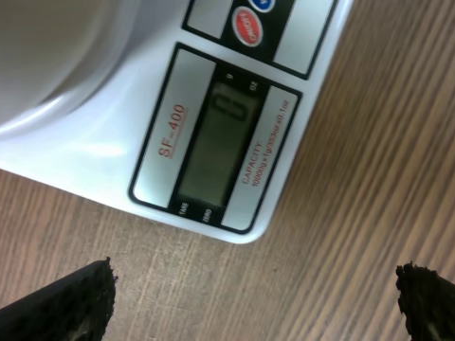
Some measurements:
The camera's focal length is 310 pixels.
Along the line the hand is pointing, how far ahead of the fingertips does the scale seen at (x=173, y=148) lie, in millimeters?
Approximately 48mm.
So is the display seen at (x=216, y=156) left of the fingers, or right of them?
It's left for the display seen at (x=216, y=156).
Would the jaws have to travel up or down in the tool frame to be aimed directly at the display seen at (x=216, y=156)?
Move the gripper up.
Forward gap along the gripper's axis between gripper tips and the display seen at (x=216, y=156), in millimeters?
That'd be 50mm.
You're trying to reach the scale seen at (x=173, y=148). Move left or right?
left
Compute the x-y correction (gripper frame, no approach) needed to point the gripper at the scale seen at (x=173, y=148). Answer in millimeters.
Move the gripper 37mm to the left and 25mm up.
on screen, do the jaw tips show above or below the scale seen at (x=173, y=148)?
The jaw tips appear below the scale seen at (x=173, y=148) in the picture.
